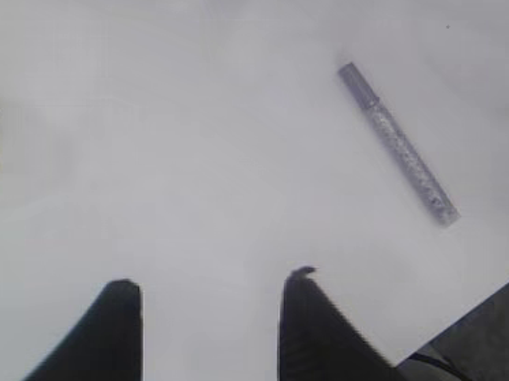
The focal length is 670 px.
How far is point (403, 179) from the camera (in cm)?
46.2
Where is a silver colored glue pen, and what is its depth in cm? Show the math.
Position in the image: (425, 183)
Endpoints: (345, 65), (451, 222)
Apparent span = √((451 - 345)² + (222 - 65)²) = 189 px
Actual span ≈ 12.9 cm
Distance = focal length × actual span / apparent span = 670 × 12.9 / 189 = 45.7 cm
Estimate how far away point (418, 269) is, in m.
0.457
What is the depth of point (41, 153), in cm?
42.3
